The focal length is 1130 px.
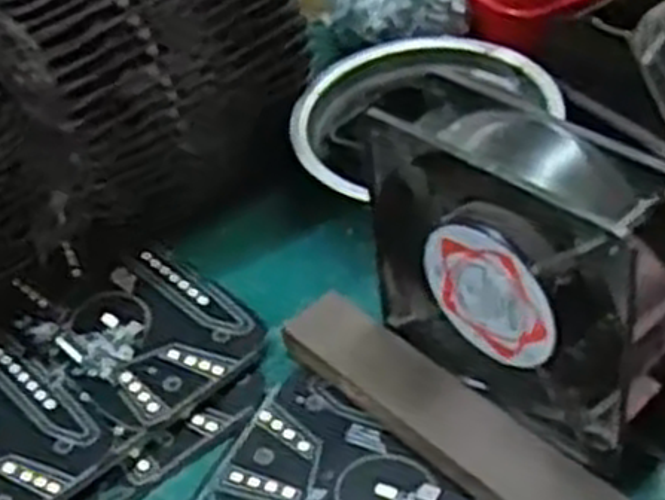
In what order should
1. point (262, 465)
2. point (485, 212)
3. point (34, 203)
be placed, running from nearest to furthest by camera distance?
point (485, 212) < point (262, 465) < point (34, 203)

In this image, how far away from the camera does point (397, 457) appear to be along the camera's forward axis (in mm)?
442

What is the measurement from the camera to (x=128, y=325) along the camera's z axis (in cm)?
50.6

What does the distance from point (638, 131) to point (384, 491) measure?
214 millimetres

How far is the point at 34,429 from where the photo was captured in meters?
0.469

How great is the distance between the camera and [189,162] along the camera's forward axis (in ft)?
1.810

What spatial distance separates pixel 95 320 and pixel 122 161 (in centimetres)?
7.7

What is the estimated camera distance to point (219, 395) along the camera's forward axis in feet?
1.556

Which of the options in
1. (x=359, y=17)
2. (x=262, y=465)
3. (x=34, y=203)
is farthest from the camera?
(x=359, y=17)

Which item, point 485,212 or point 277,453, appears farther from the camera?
point 277,453

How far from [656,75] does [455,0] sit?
13.1cm

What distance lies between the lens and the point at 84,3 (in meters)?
0.480

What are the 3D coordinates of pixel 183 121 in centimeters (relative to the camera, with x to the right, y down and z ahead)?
(-7.1, -6.1, 53.8)

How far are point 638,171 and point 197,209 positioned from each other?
0.251 m

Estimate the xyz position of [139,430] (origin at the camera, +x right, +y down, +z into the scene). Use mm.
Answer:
(-78, 73, 464)

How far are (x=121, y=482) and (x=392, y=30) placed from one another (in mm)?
282

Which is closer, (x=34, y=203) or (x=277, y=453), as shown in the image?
(x=277, y=453)

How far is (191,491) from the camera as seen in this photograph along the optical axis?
444 mm

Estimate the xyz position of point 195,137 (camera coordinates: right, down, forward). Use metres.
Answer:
(-0.066, -0.054, 0.546)

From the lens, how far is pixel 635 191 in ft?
1.251

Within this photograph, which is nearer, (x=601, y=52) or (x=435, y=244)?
(x=435, y=244)

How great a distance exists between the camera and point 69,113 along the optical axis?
1.661 ft

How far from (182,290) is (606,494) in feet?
0.700
